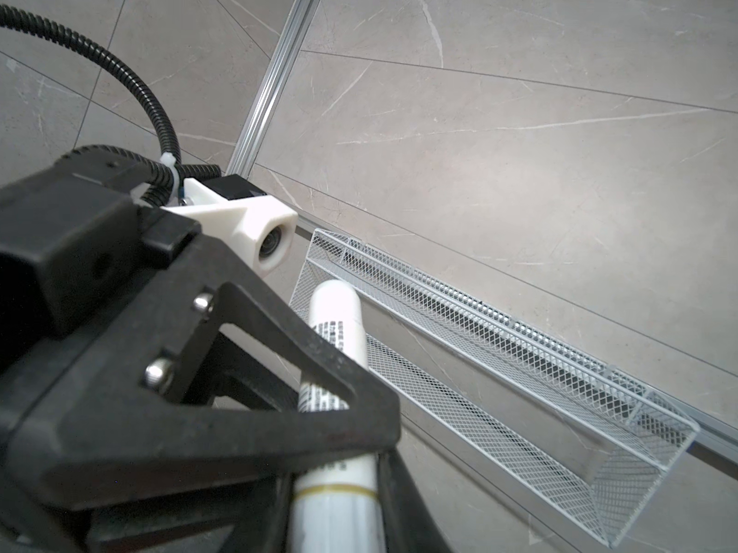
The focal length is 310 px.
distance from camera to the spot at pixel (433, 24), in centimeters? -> 57.5 cm
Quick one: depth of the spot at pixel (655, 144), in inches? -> 16.8 in
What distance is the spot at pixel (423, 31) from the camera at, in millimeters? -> 581 mm
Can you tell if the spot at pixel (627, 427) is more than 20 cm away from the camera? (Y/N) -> Y
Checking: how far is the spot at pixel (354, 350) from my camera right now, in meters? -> 0.112 m
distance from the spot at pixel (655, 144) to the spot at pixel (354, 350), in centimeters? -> 51.2 cm
